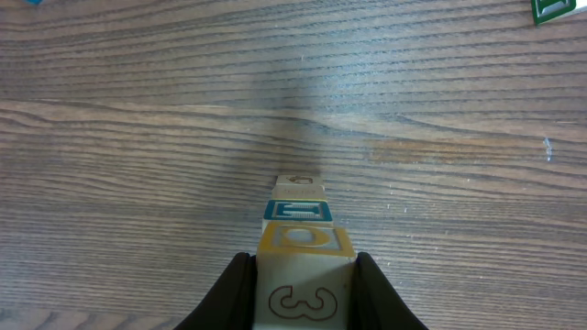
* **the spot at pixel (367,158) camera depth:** 0.210 m
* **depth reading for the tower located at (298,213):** 0.134 m
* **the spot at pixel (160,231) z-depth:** 0.220 m
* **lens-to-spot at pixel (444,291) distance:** 0.225 m
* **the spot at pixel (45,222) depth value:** 0.220 m
